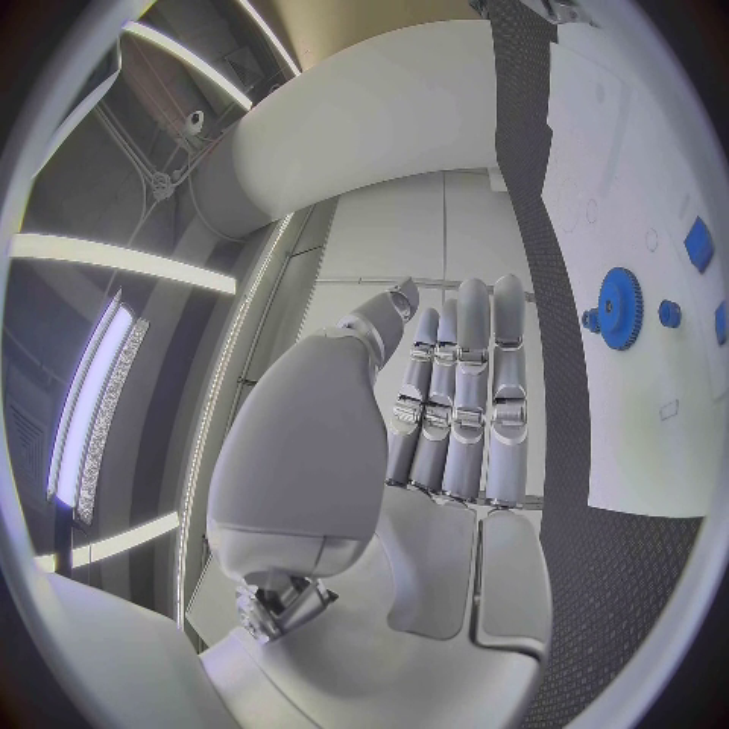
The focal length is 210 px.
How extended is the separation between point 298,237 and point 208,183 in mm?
1022

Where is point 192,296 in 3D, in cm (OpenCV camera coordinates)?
(-154.7, -49.0, 139.6)

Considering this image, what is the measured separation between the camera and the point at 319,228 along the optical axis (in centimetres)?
184.6

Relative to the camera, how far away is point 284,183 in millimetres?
1223

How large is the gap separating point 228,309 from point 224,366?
0.38 m

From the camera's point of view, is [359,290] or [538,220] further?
[359,290]

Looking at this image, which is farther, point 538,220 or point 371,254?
point 371,254

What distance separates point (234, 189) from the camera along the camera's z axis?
1.21m

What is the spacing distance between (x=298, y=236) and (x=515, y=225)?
2.00 m

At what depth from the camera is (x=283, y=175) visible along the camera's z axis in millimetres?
1172

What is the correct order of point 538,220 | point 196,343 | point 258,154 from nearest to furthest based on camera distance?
point 538,220, point 258,154, point 196,343

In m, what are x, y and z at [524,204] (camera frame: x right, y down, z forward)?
(0.350, -0.290, 0.330)

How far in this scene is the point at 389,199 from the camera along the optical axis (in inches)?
54.08

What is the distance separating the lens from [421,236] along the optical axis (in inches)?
46.97

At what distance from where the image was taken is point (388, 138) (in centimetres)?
92.6

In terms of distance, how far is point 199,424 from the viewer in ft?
3.97

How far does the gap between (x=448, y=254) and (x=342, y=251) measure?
71.5cm
